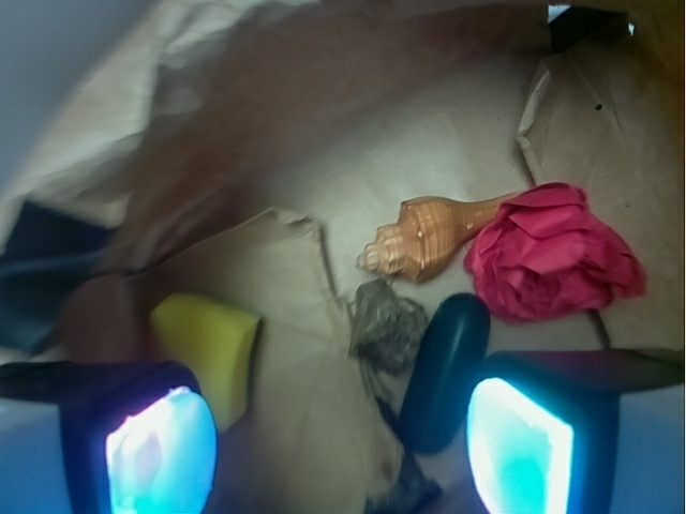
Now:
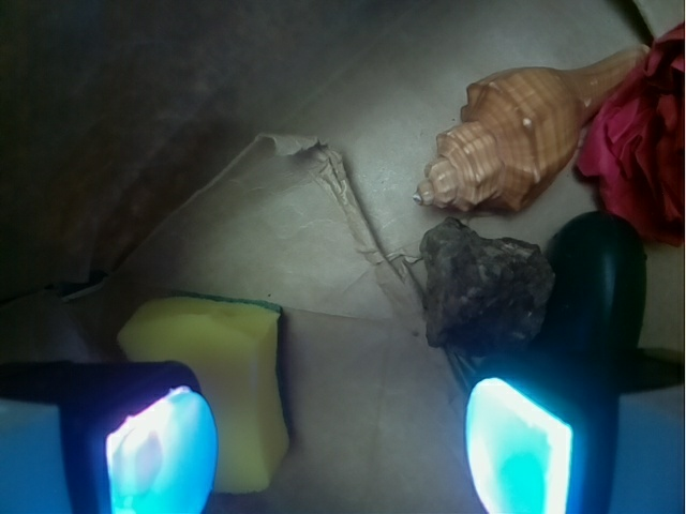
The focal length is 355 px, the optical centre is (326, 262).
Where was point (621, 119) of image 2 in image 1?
[487, 240]
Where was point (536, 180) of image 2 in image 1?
[422, 267]
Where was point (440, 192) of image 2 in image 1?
[368, 263]
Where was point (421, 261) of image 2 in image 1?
[355, 303]
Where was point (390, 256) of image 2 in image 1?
[338, 296]
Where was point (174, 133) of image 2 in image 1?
[219, 188]
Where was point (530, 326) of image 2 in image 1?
[407, 354]
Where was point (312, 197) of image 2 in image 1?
[297, 248]
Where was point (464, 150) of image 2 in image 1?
[385, 242]
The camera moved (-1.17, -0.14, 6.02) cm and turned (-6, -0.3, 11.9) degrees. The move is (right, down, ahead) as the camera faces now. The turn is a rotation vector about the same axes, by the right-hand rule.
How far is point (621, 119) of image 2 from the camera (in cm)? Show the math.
Match in image 1: (487, 240)
Lens distortion: too large to triangulate
Depth by eye ≈ 8.4 cm
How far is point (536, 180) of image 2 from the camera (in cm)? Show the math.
Match in image 1: (422, 267)
Lens distortion: too large to triangulate
Depth by eye ≈ 8.0 cm
